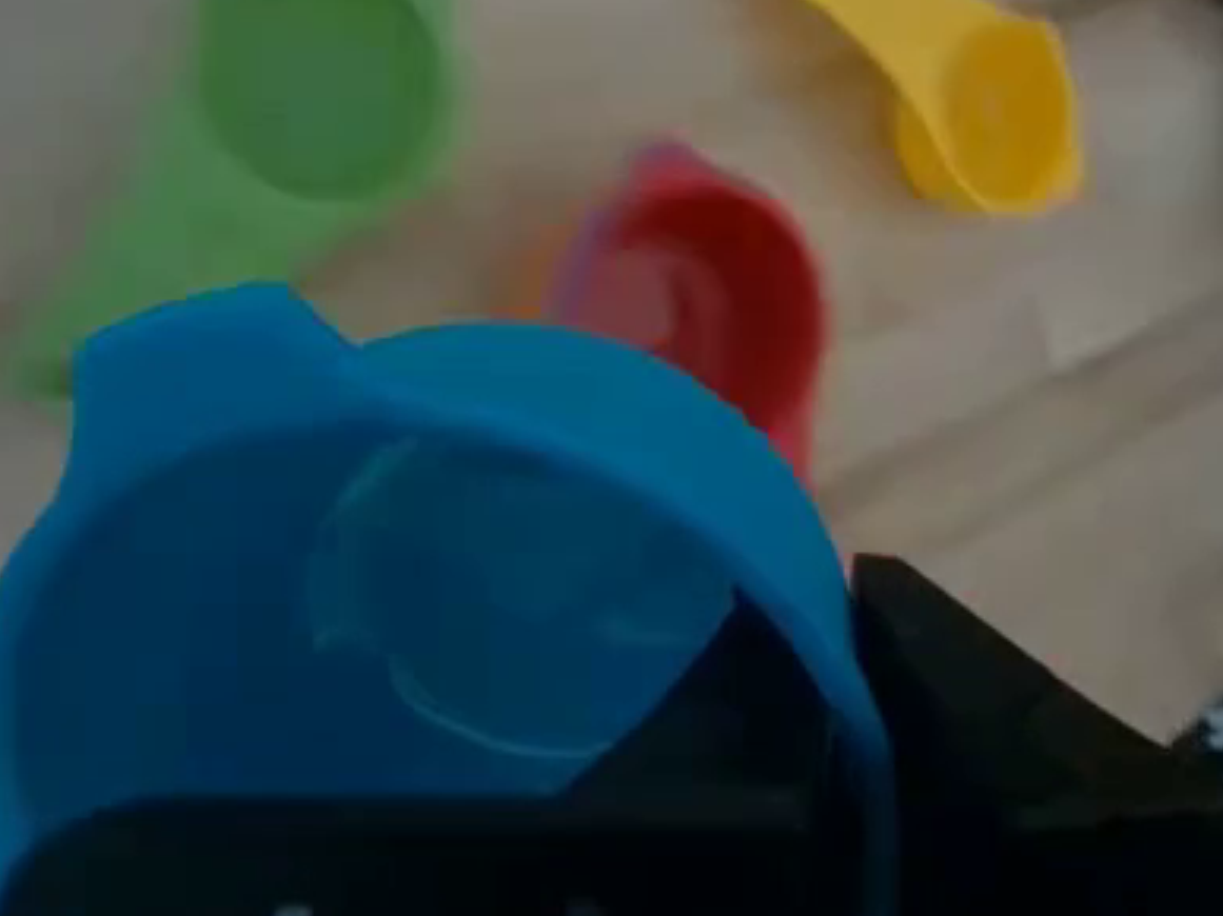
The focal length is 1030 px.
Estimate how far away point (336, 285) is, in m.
0.271
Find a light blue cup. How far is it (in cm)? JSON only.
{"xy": [387, 557], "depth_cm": 11.8}
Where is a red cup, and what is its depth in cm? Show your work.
Location: (690, 273)
Endpoints: (598, 218), (819, 359)
Size in the image = sqrt((819 - 598)^2 + (359 - 218)^2) = 262 px
Physical size ≈ 7.1 cm
Depth = focal length * physical size / size in the image = 1030 * 7.1 / 262 = 27.9 cm
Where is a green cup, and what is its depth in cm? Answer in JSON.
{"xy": [304, 118], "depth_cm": 24.7}
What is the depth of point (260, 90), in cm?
23.6
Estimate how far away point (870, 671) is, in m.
0.084
